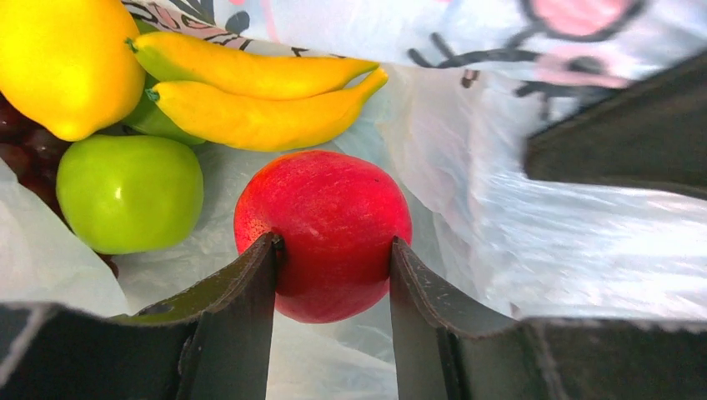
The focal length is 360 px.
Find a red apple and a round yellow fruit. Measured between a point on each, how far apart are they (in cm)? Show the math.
Red apple: at (324, 225), depth ≈ 13.0 cm
Round yellow fruit: at (66, 57), depth ≈ 16.7 cm
Difference across the image ≈ 14.6 cm
Depth difference = 16.7 - 13.0 = 3.7 cm
Straight-line distance = √(difference across the image² + depth difference²) = √(14.6² + 3.7²) = 15.1 cm
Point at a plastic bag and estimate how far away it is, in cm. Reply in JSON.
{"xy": [542, 250], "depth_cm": 9.9}
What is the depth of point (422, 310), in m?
0.077
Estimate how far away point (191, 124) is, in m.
0.204
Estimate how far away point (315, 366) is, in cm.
29.0
